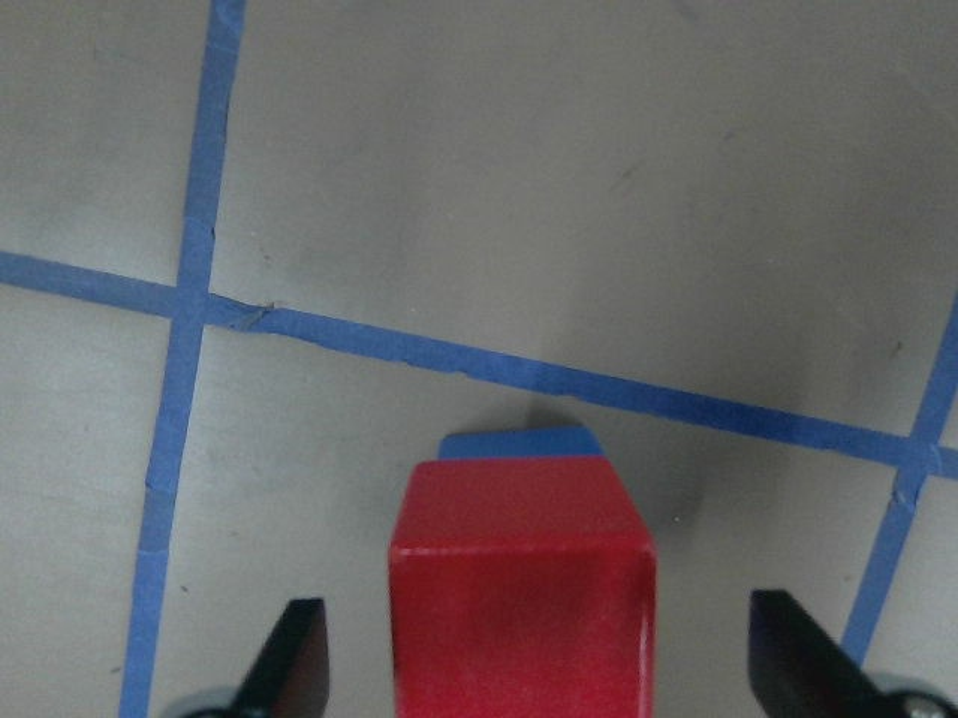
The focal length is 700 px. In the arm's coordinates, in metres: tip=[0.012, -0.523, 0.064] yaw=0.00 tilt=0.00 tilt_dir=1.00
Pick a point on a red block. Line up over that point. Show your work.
Red block: pixel (524, 557)
Going straight down, the gripper lands at: (533, 609)
Error right in the image: about -0.004 m
Error up in the image: about 0.025 m
Image right, in the arm's axes = (cos(yaw), sin(yaw)) = (cos(0.00), sin(0.00)) = (1.000, 0.000)
Image up, in the arm's axes = (-sin(yaw), cos(yaw)) = (0.000, 1.000)
Move = error right * image right + error up * image up = -0.004 * (1.000, 0.000) + 0.025 * (0.000, 1.000) = (-0.004, 0.025) m
Goal = tip + move = (0.012, -0.523) + (-0.004, 0.025) = (0.008, -0.498) m
Distance to move = sqrt((-0.004)^2 + 0.025^2) = 0.025 m
Lined up before the move (within 0.02 m)? 0.025 >= 0.02, so no
